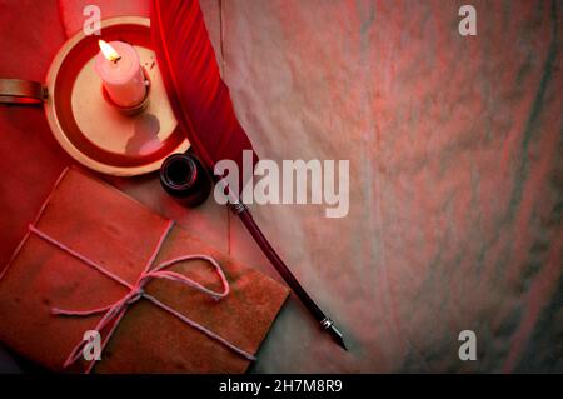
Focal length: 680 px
A grasp on the lit candle requires a jaw opening of about 2.5 centimeters.
